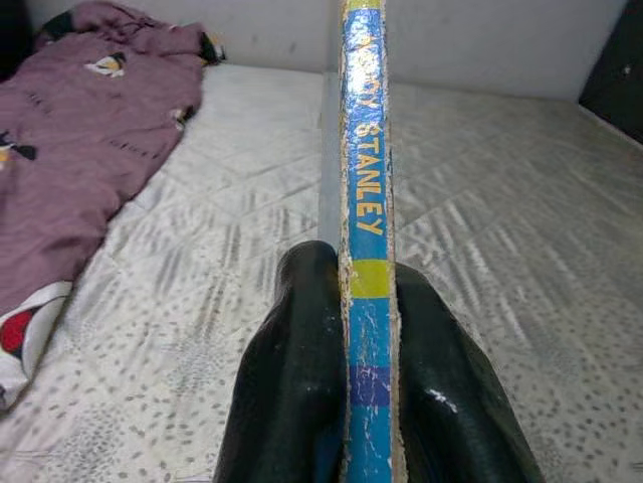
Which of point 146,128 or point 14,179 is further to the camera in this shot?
point 146,128

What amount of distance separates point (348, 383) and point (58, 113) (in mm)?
1007

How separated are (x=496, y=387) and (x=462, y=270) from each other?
60.3 cm

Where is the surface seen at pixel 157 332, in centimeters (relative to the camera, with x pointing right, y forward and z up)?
(-19.7, 47.8, -10.7)

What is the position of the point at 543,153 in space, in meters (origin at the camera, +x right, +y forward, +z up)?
(0.560, 1.047, 0.226)

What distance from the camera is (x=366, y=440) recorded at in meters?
0.06

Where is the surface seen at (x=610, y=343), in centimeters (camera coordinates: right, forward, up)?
(38.4, 54.8, -13.7)

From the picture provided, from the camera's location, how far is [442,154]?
3.147 ft

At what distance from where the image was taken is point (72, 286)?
50.8 cm

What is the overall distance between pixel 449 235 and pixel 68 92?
88.1 cm

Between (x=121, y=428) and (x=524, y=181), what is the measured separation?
87.9 cm

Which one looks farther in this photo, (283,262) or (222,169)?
(222,169)

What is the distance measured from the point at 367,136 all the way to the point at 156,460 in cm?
39.4

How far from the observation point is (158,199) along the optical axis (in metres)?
0.69

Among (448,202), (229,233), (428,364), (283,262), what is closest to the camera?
(428,364)

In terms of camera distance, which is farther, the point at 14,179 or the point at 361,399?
the point at 14,179

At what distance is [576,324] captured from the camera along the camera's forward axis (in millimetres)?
570

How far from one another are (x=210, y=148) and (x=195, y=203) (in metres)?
0.21

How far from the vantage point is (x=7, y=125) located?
0.79 metres

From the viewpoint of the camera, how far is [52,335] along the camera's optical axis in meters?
0.46

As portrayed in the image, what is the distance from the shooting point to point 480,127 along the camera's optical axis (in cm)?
114.5

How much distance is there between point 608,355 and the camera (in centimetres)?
53.1

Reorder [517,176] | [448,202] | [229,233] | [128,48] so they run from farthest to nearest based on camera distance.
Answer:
[128,48]
[517,176]
[448,202]
[229,233]
